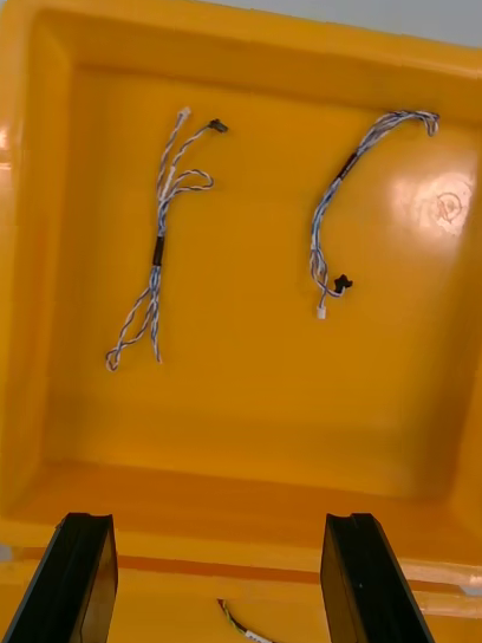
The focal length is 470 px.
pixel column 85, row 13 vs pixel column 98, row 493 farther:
pixel column 98, row 493
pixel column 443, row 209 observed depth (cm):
31.1
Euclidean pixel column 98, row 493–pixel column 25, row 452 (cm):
5.4
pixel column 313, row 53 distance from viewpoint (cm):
23.0
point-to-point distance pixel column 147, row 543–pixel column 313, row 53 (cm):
28.2
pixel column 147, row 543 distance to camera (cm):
27.3
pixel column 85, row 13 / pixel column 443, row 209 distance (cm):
24.2
